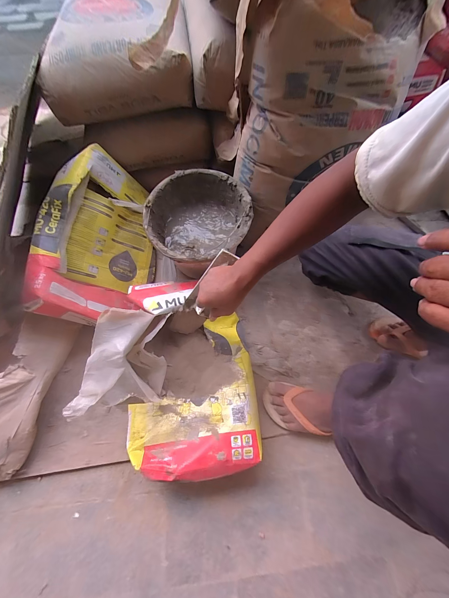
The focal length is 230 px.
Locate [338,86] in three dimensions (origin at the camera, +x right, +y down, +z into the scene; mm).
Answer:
(207, -387, 427)

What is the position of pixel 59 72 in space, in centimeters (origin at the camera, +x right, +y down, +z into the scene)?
(-38.2, -52.5, 54.2)

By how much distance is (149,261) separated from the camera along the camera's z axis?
71.5 cm

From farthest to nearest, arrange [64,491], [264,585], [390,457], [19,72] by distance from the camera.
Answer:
[19,72] → [64,491] → [264,585] → [390,457]

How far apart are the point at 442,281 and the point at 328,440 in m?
0.494

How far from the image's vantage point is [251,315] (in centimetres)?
67.6

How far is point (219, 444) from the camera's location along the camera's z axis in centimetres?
44.8

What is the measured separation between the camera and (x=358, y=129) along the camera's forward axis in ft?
1.568

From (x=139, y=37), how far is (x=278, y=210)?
512 millimetres

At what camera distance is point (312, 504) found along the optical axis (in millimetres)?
501

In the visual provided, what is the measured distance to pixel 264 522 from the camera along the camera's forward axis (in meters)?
0.492

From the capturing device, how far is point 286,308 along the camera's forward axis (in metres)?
0.684

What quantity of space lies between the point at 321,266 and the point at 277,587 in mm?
653

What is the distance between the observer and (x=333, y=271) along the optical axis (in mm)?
528

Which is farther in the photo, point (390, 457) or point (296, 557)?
point (296, 557)

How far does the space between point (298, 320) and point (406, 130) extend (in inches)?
19.49

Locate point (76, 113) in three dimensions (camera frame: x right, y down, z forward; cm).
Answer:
(-37.4, -46.9, 59.2)

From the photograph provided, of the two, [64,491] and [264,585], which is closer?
[264,585]

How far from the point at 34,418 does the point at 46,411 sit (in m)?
0.049

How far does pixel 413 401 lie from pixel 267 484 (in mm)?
479

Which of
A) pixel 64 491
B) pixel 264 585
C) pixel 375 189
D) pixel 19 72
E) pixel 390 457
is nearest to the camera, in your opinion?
pixel 390 457

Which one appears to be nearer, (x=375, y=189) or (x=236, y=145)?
(x=375, y=189)

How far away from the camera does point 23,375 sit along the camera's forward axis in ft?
1.683
